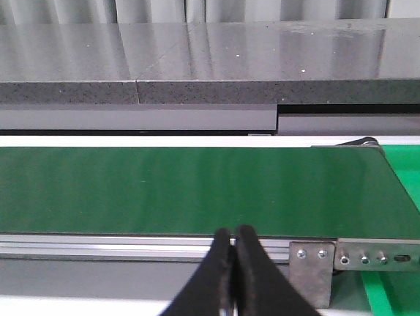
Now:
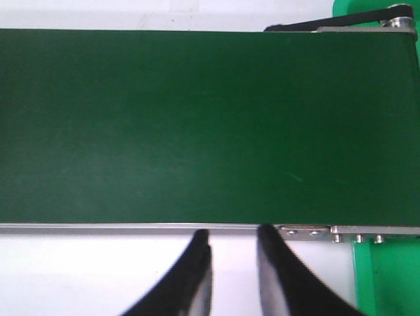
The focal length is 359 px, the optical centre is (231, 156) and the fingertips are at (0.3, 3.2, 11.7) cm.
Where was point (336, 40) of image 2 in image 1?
[323, 150]
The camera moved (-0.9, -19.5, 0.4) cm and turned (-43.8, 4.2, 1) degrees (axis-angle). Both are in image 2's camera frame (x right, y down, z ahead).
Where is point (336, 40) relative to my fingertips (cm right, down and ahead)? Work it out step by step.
Same point in image 1: (323, 150)
Lens distortion: small
Without the rotation = (323, 150) rotated by (43.8, -4.2, -1) degrees = (322, -198)
Parallax in y = -198 - 40 = -238 px
Pixels from centre = -198 - 156 = -354 px
Depth = (focal length · move down - pixels from centre · move ahead) / parallax = (359 · (-19.5) - (-354) · 0.4) / (-238) = (-7000.5 - (-141.6)) / (-238) = -6858.9 / (-238) = 28.8 cm
Right of the camera = (x - centre x) · depth / focal length = (336 - 231) · 28.8 / 359 = 8.4 cm
Down from the camera = (y - centre y) · depth / focal length = (40 - 156) · 28.8 / 359 = -9.3 cm
Offset = (right, down, depth) - fingertips = (8.4, -9.3, 28.8) - (0.3, 3.2, 11.7) = (8.1, -12.5, 17.1) cm
Between the fingers? no
